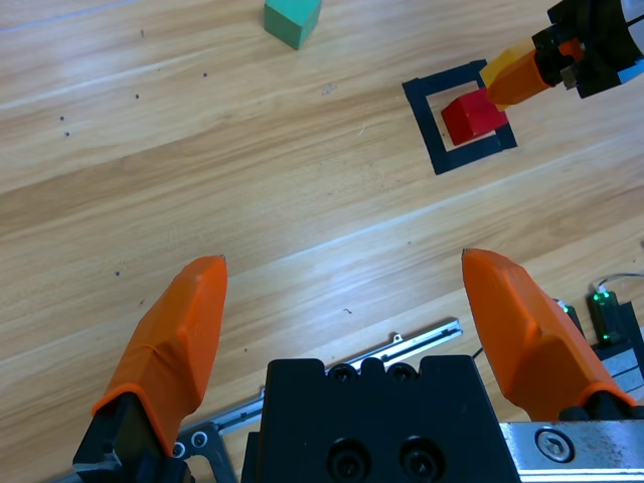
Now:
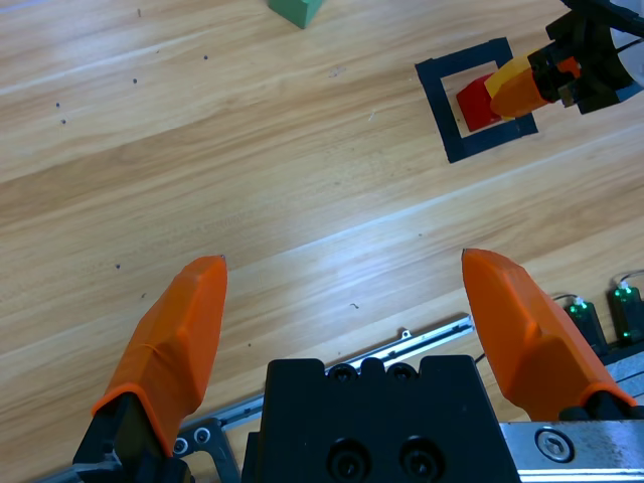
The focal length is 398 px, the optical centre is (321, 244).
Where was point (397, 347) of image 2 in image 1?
[390, 351]
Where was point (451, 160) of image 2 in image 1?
[437, 172]
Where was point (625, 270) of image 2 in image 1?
[602, 275]
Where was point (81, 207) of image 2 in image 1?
[82, 216]
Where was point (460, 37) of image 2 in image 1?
[443, 59]
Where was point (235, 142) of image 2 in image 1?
[233, 154]
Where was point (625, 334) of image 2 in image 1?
[605, 336]
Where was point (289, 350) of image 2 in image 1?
[284, 355]
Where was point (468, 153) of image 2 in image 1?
[453, 166]
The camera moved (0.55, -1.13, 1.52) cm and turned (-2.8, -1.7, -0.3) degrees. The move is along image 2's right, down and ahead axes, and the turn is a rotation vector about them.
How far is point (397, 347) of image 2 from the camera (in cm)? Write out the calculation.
Match in image 1: (390, 351)
Lens distortion: small
Without the rotation = (390, 351) rotated by (2.8, 1.7, 0.3) degrees = (401, 331)
Disparity in y = 331 − 347 = -16 px
Pixels from centre = 331 − 244 = 87 px
Depth = (focal length × move down − pixels from centre × move ahead) ÷ disparity = (398 × (-1.13) − 87 × 1.52) ÷ (-16) = (-449.74 − 132.24) ÷ (-16) = -581.98 ÷ (-16) = 36.4 cm
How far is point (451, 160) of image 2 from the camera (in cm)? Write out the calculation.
Match in image 1: (437, 172)
Lens distortion: small
Without the rotation = (437, 172) rotated by (2.8, 1.7, 0.3) degrees = (452, 152)
Disparity in y = 152 − 160 = -8 px, too small to triangulate
Depth ≈ 38.8 cm
